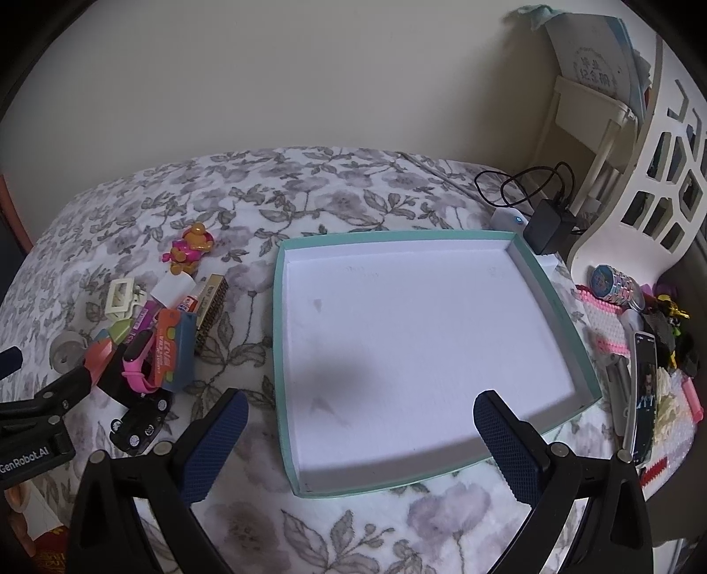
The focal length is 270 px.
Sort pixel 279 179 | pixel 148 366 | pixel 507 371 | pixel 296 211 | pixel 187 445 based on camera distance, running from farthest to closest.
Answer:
1. pixel 279 179
2. pixel 296 211
3. pixel 507 371
4. pixel 148 366
5. pixel 187 445

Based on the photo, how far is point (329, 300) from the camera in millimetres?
261

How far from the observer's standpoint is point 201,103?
1.247ft

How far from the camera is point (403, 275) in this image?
28.4 centimetres

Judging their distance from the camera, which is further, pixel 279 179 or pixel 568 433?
pixel 279 179

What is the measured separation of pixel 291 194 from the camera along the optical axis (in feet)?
1.197

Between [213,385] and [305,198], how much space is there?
276 mm

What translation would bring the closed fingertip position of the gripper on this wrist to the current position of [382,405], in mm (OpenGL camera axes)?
(18, -38, -78)

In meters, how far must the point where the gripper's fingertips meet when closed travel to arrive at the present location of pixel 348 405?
0.086

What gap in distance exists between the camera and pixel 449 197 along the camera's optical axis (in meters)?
0.385

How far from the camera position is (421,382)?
22.0 cm

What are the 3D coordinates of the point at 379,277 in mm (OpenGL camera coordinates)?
(22, 35, -281)

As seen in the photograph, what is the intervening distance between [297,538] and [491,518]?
0.153 meters

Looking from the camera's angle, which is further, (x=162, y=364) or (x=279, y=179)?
(x=279, y=179)

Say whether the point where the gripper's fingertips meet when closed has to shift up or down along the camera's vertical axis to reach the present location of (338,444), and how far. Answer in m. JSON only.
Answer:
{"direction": "down", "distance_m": 0.064}

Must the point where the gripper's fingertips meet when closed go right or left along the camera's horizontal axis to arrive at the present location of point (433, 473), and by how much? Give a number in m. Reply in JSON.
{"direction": "right", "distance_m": 0.056}

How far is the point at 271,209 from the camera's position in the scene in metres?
0.343

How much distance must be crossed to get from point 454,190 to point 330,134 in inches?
10.88

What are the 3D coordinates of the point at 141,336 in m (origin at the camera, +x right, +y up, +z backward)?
(-0.186, -0.021, -0.177)

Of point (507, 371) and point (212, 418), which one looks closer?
point (212, 418)

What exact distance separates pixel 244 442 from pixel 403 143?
57.5cm

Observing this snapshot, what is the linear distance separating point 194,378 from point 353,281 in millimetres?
183

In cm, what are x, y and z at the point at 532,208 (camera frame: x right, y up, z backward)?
(32.9, 19.6, -41.4)

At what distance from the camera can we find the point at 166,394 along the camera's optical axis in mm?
187

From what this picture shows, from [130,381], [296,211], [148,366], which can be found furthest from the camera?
[296,211]

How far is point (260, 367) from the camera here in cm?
22.1

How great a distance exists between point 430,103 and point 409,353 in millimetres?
495
